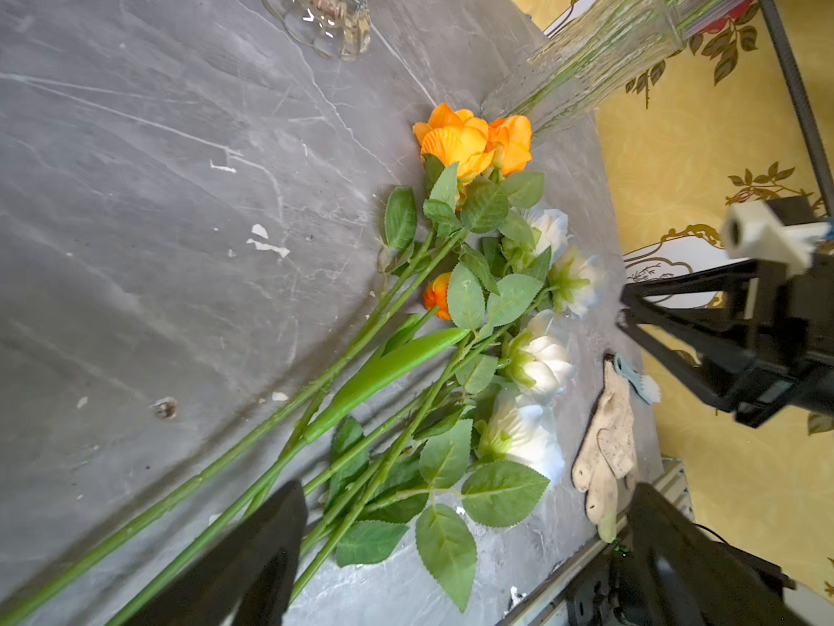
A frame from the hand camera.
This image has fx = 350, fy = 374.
does the gripper's pointing line pass within 2 inches of the leaf at (447, 546)
A. No B. Yes
=> A.
Right or left: which way to slide the gripper toward the cream-white bloom at (520, 431)?
A. left B. right
=> B.
How deep is the orange bud at (437, 290) relative to the fingertips, in the gripper's pointing direction?
A. 7.6 inches B. 3.6 inches
=> A.
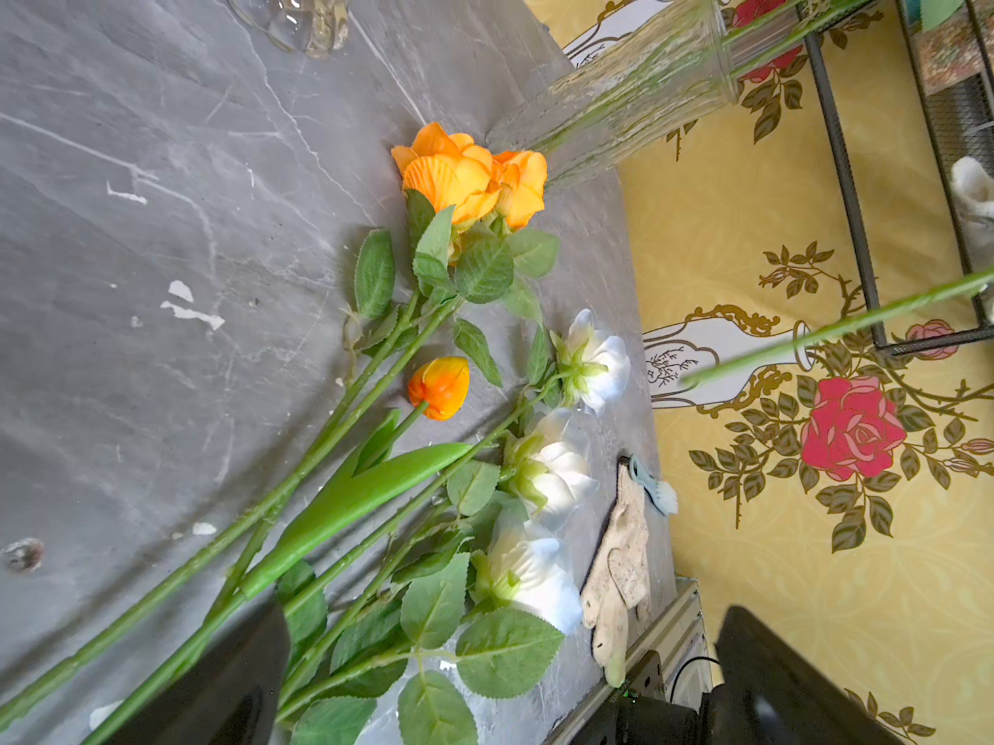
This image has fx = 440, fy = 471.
Right or left: which way to slide the gripper toward the leaf at (434, 715)?
A. left B. right
=> A.
How deep is the cream-white bloom at (595, 366) relative to the fingertips, in the gripper's pointing direction?
A. 8.2 inches B. 12.4 inches C. 28.3 inches D. 18.7 inches
=> B.
